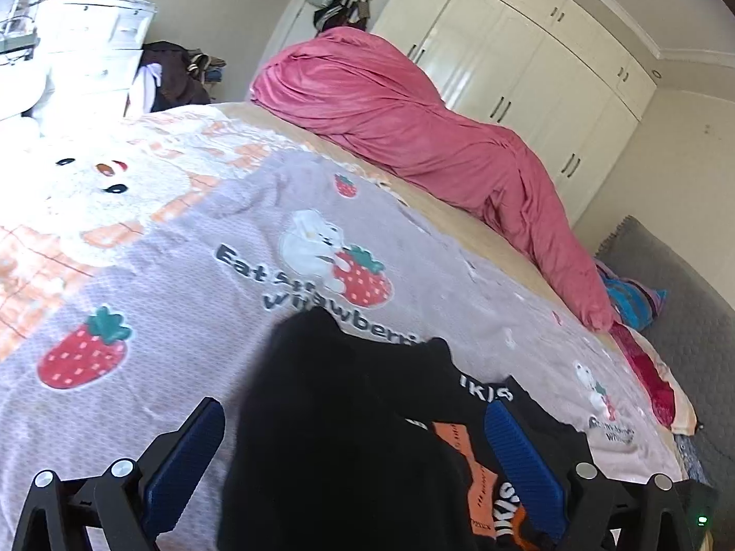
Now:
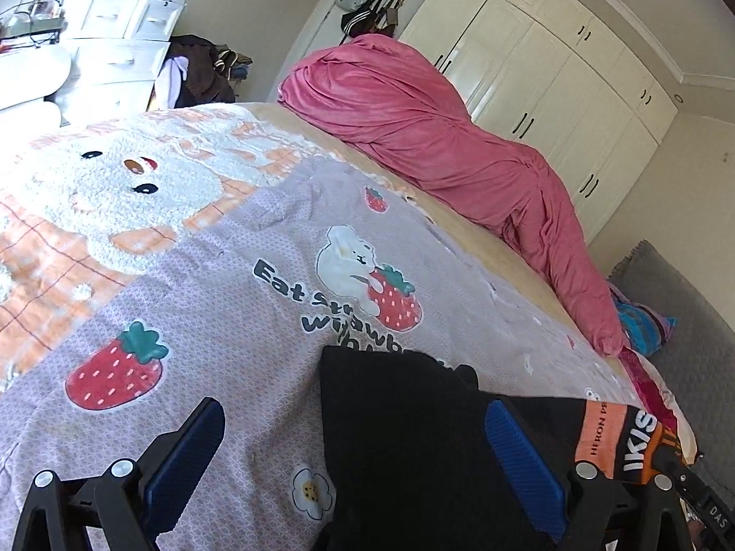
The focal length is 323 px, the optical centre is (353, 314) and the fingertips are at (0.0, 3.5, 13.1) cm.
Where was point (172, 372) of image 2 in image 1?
[135, 351]
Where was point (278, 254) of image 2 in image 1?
[241, 238]
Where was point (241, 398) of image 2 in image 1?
[200, 373]
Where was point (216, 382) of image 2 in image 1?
[176, 359]
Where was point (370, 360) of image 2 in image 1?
[332, 338]
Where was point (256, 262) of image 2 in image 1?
[218, 247]
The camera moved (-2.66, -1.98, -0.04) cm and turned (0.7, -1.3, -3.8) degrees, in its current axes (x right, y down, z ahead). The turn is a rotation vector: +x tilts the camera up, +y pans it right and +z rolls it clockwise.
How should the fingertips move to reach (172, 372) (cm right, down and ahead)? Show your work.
Same point in image 1: (135, 351)
Lens distortion: too large to triangulate
Depth ≈ 18.3 cm
Right of the camera ≈ -11.7 cm
Down from the camera ≈ 3.8 cm
From the fingertips = (right, down, depth) - fingertips = (-11.7, 3.8, 18.3) - (0.0, 3.5, 13.1) = (-11.7, 0.3, 5.2) cm
Between the fingers? no
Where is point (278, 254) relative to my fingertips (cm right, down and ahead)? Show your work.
Same point in image 1: (241, 238)
Lens distortion: too large to triangulate
Depth ≈ 31.5 cm
Right of the camera ≈ -7.5 cm
Down from the camera ≈ -6.0 cm
From the fingertips = (right, down, depth) - fingertips = (-7.5, -6.0, 31.5) - (0.0, 3.5, 13.1) = (-7.5, -9.5, 18.4) cm
Between the fingers? no
